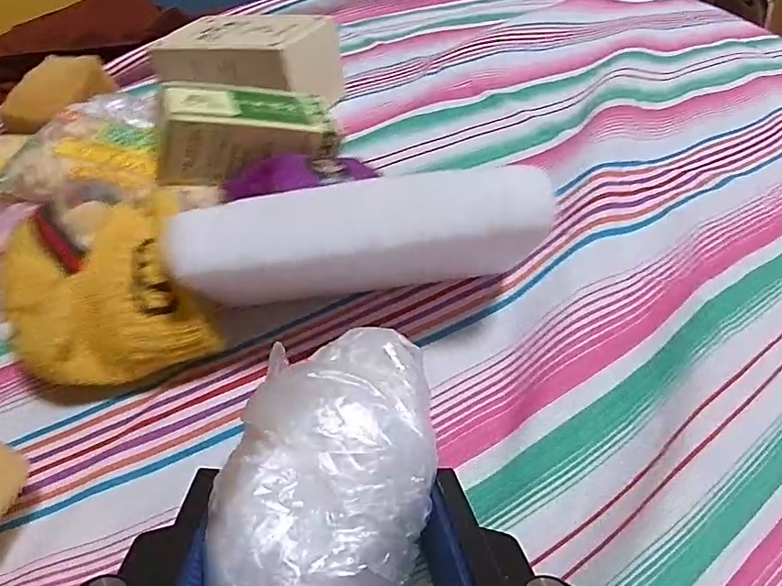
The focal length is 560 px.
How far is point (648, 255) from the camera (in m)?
0.174
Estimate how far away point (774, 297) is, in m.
0.151
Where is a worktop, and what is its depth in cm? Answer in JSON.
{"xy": [692, 263], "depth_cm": 16.8}
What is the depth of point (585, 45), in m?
0.328
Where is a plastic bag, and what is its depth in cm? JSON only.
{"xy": [326, 510], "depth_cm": 9.3}
